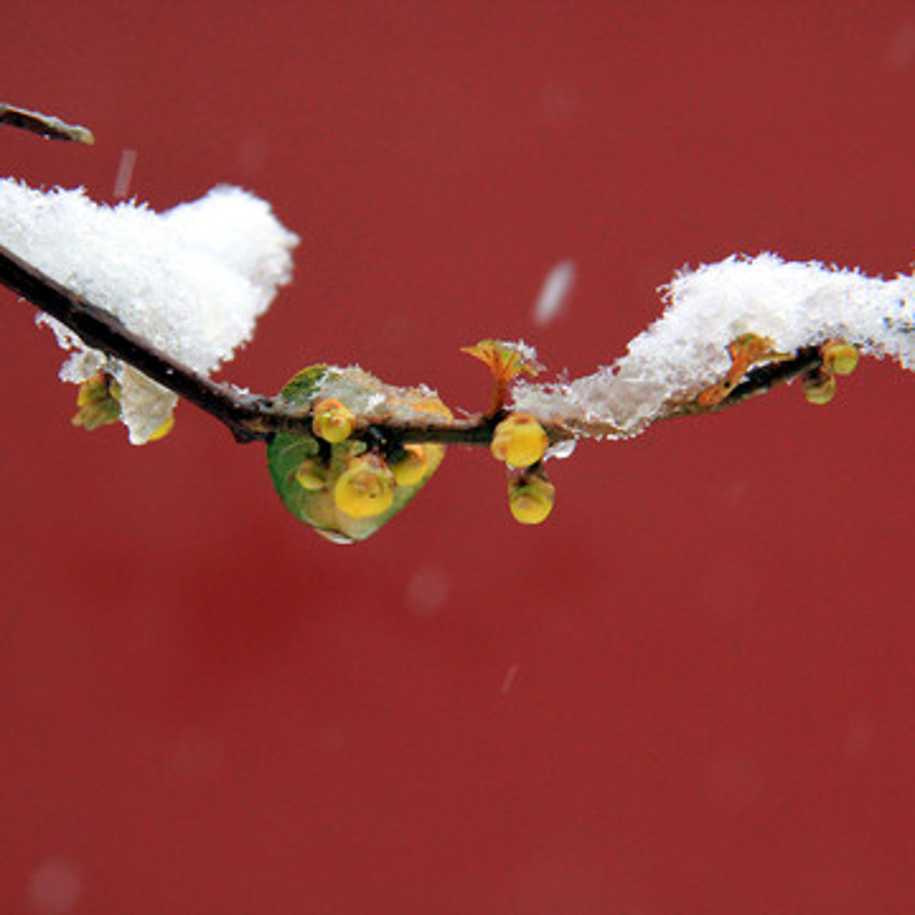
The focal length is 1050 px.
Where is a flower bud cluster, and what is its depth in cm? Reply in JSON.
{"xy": [359, 466], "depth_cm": 14.2}
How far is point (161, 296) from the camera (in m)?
0.154
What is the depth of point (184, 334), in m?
0.158
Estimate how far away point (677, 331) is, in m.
0.138
